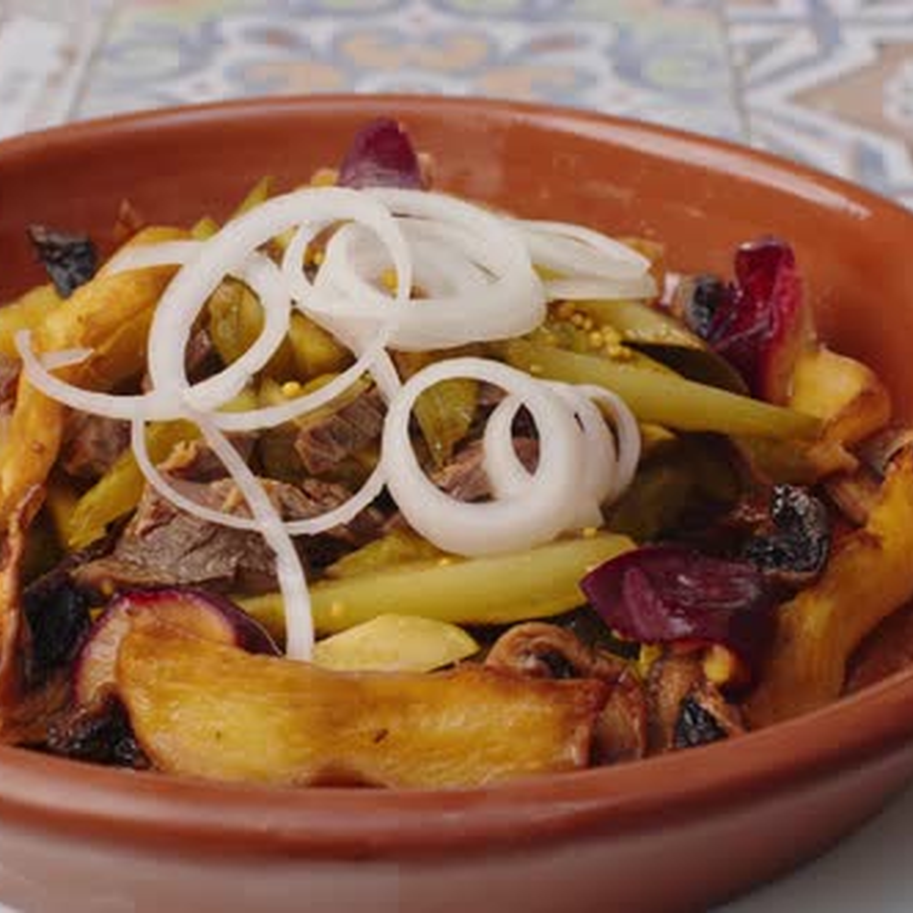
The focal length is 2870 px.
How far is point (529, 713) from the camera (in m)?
0.393
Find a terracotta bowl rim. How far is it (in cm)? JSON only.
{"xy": [345, 812], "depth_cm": 36.1}
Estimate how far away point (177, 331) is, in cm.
45.6
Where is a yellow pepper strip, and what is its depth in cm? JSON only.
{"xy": [457, 587], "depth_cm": 43.3}
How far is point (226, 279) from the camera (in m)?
0.468
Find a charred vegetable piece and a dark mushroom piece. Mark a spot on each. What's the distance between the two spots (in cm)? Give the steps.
Charred vegetable piece: pixel (334, 741), depth ≈ 39.2 cm
Dark mushroom piece: pixel (581, 664), depth ≈ 41.9 cm
Offset across the image ≈ 3.7 cm
Depth offset = 41.9 - 39.2 = 2.7 cm
Distance = sqrt(offset across the image^2 + depth offset^2) = sqrt(3.7^2 + 2.7^2) = 4.6 cm
